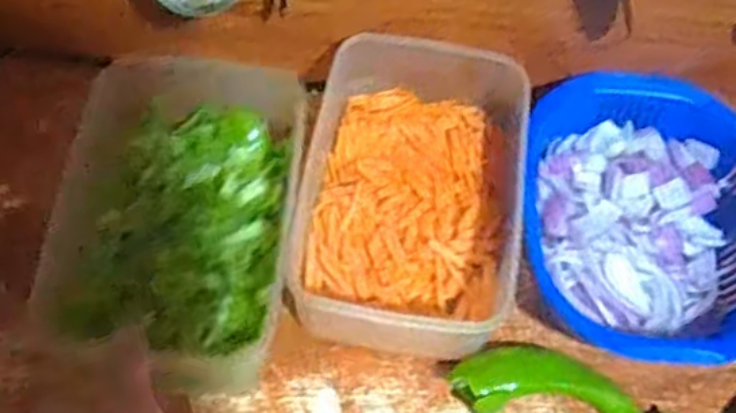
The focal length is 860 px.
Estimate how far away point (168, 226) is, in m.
0.535
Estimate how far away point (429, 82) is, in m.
0.581
